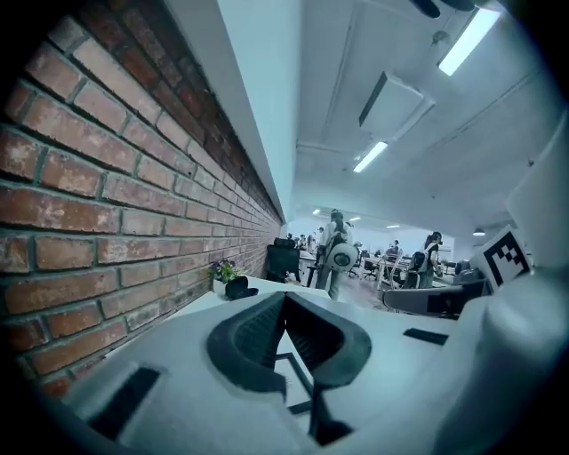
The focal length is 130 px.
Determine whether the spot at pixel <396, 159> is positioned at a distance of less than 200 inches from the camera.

Yep

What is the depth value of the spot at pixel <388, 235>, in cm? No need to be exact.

422 centimetres

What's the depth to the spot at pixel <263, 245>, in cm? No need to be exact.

173 centimetres

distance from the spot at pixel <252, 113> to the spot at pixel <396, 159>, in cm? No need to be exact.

365 centimetres

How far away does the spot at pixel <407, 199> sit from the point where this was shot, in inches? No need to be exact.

132 inches

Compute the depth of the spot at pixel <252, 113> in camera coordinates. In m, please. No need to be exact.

0.36 metres

